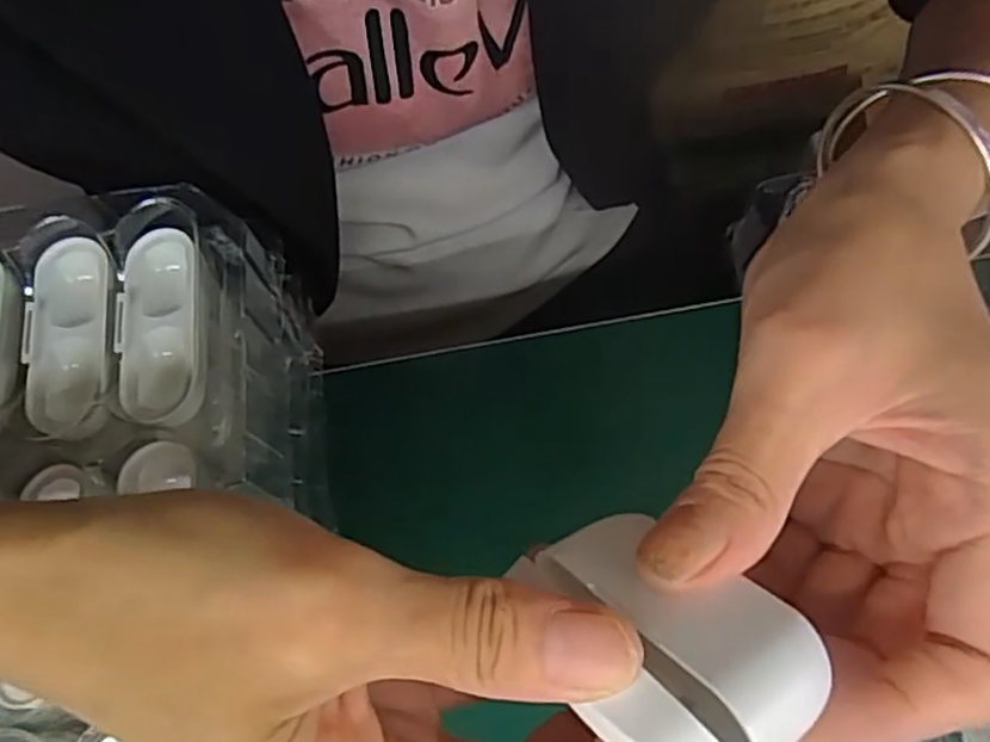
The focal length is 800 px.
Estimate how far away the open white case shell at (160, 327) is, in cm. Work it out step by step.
Endpoints: (164, 227), (163, 426)
Actual size ≈ 6.3 cm
Size in the image = sqrt((164 - 163)^2 + (426 - 227)^2) = 199 px
Depth = focal length * actual size / size in the image = 800 * 6.3 / 199 = 25.3 cm
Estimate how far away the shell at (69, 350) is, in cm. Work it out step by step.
Endpoints: (74, 237), (65, 439)
Actual size ≈ 6.5 cm
Size in the image = sqrt((74 - 65)^2 + (439 - 237)^2) = 202 px
Depth = focal length * actual size / size in the image = 800 * 6.5 / 202 = 25.7 cm
